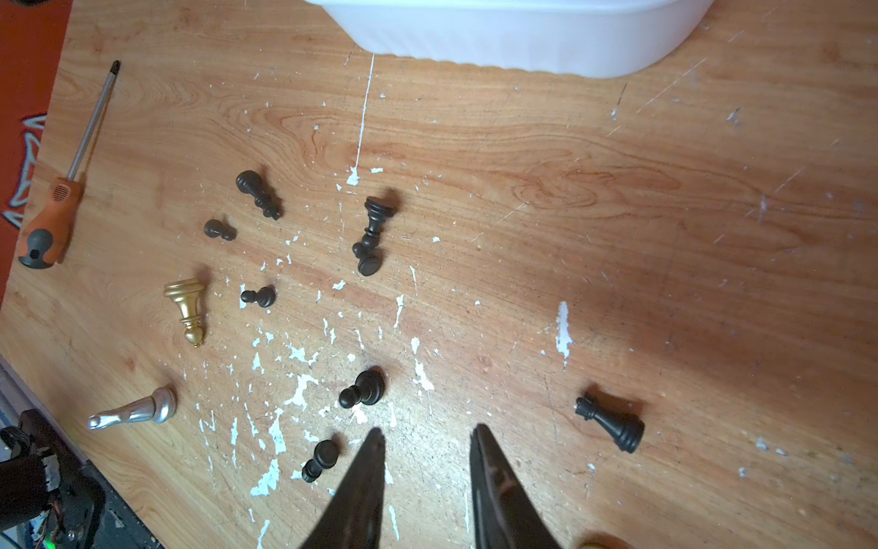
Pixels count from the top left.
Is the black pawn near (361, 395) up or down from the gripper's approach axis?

down

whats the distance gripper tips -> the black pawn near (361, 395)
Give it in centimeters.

11.4

